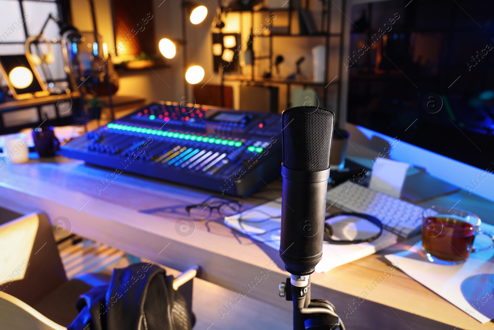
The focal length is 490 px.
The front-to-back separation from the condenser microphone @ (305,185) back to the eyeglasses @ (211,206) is 46.0 cm.
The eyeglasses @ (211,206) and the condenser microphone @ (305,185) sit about 48.8 cm from each other.
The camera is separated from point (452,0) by 99.5 cm.
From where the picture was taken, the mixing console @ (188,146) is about 125.3 cm away.
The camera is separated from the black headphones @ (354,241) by 89.4 cm.
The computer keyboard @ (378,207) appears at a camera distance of 104.3 cm.
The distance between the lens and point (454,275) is 82.8 cm.
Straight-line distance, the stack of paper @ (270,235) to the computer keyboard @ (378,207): 25.9 cm.
